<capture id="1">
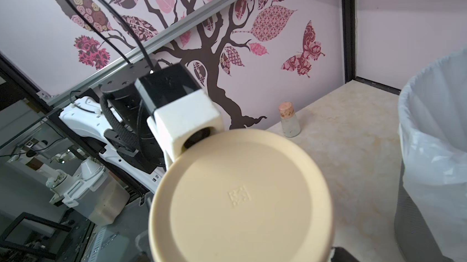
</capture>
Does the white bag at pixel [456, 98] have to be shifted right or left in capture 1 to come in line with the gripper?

Left.

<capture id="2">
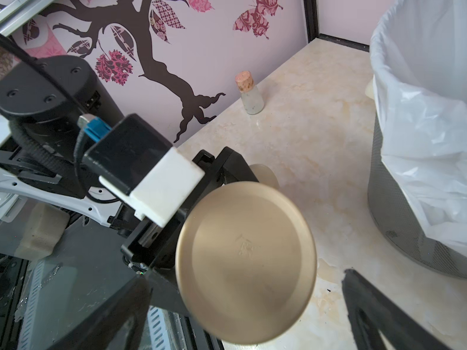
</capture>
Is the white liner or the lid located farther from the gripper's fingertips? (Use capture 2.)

The white liner.

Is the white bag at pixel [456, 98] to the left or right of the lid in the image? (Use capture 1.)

Right.

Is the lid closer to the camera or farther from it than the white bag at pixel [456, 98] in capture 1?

Closer.

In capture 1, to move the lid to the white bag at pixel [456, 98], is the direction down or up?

Up.

